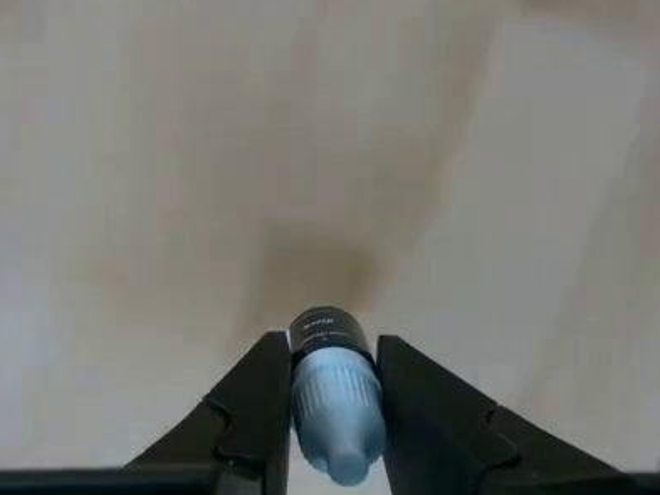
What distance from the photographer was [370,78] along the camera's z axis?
133mm

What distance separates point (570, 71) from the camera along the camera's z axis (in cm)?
14.0

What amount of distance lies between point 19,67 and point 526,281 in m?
0.136

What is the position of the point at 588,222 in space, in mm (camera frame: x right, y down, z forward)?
(67, -6, 147)

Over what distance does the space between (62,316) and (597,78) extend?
14.6 centimetres

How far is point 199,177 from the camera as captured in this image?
131 mm

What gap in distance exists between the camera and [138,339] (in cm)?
13.5

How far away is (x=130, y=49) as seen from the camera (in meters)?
0.124

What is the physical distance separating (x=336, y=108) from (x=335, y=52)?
1.3 centimetres

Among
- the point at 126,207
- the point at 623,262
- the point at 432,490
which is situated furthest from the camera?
the point at 623,262

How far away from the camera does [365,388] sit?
0.086m

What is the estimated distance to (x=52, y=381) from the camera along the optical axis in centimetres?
13.3

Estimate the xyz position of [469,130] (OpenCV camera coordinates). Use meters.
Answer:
(0.034, -0.029, 0.139)

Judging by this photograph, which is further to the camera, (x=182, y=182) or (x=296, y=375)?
(x=182, y=182)

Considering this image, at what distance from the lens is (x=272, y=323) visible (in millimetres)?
139

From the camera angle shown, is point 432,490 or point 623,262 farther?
point 623,262

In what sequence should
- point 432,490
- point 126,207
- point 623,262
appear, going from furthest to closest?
1. point 623,262
2. point 126,207
3. point 432,490

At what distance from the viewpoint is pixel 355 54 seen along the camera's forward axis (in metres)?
0.132

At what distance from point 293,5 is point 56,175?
0.069 m

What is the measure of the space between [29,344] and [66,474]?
11.4cm

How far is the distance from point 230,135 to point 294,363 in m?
0.062

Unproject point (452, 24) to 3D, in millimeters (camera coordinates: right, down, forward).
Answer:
(29, -53, 134)

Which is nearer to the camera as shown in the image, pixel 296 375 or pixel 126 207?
pixel 296 375
